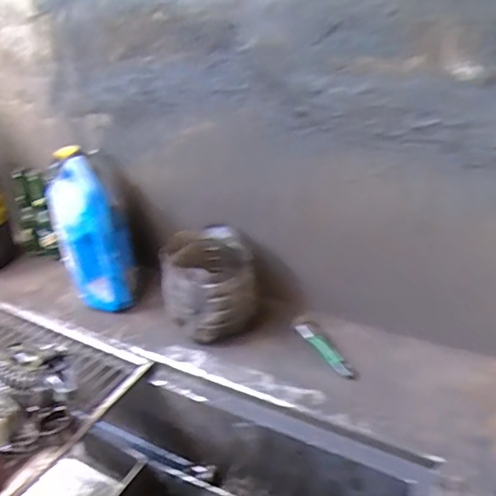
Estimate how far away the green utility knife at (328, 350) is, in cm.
86.4
